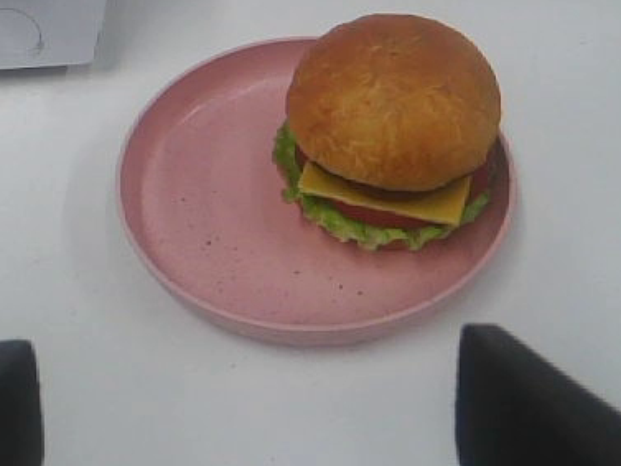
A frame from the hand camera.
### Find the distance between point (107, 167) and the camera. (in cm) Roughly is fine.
47

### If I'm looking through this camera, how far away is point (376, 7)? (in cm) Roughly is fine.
57

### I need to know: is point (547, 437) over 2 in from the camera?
yes

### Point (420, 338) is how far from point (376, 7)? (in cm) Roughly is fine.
26

